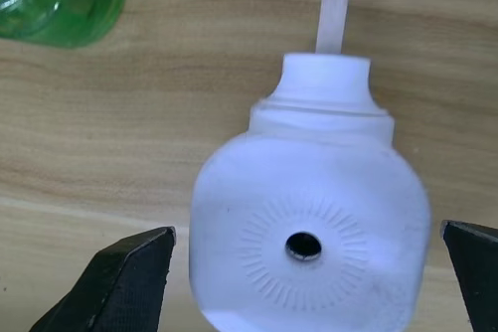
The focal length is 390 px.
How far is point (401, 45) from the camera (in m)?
0.109
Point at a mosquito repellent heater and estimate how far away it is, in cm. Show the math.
Location: (309, 247)
Endpoints: (215, 153), (424, 189)
Apparent size = sqrt((424 - 215)^2 + (189 - 153)^2) = 212 px
True size ≈ 4.8 cm
Distance from the camera = focal length * true size / apparent size = 390 * 4.8 / 212 = 8.8 cm
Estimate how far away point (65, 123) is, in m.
0.133
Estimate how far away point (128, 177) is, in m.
0.134
